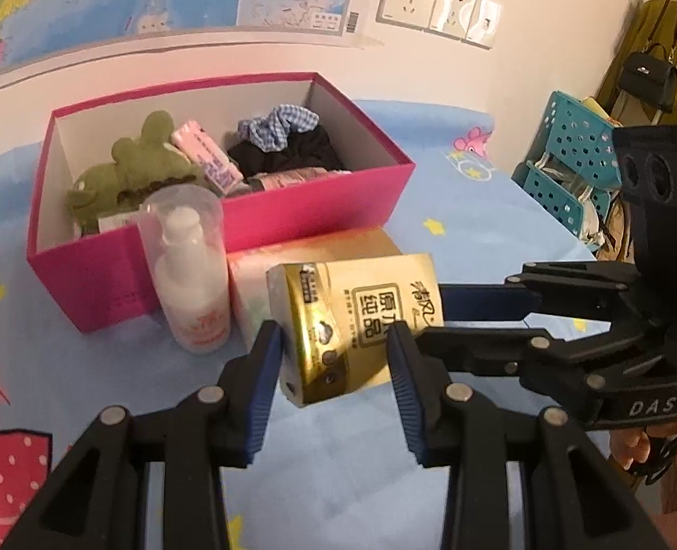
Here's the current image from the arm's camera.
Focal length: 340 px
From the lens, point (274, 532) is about 5.9 in away.
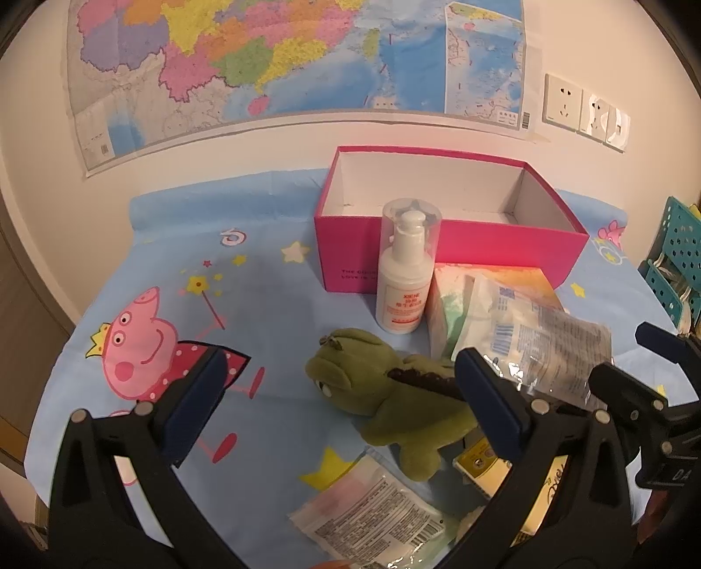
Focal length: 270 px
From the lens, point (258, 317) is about 10.2 in away.
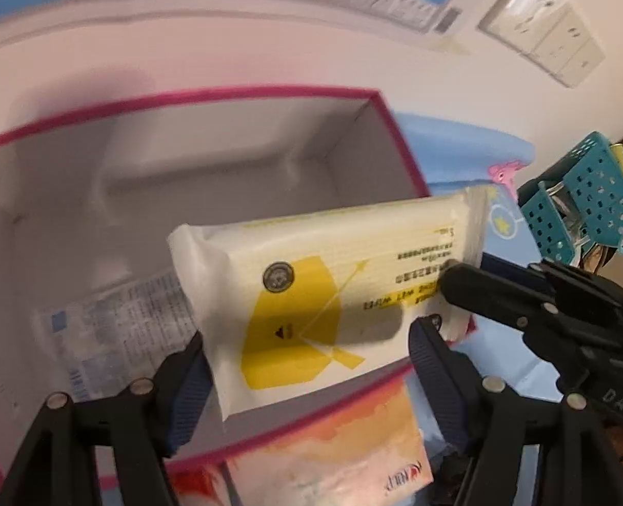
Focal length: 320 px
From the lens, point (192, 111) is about 6.1 in away.
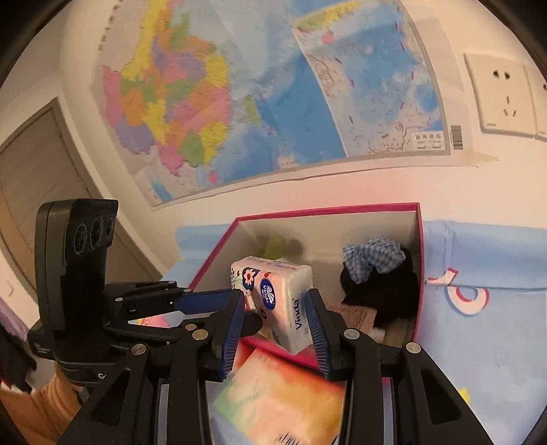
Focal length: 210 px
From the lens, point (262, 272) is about 4.9 in away.
